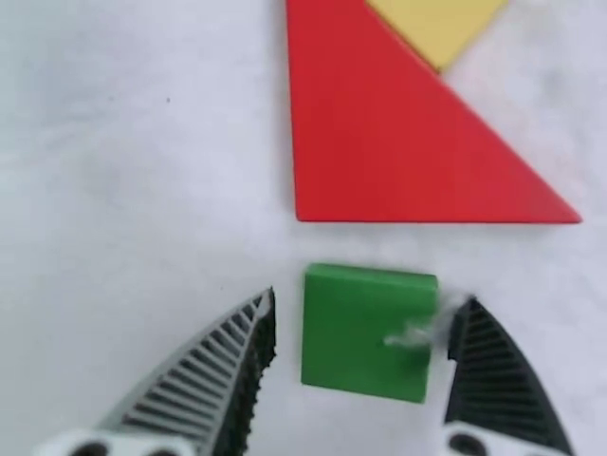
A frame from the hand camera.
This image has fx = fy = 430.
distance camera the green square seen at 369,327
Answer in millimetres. 120 millimetres.
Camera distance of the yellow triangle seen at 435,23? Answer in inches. 3.6 inches.
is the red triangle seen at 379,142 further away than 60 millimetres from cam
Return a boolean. True
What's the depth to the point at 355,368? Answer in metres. 0.125 metres.
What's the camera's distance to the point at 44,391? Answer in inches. 6.0 inches.
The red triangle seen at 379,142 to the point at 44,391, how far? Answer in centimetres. 14.3 centimetres.
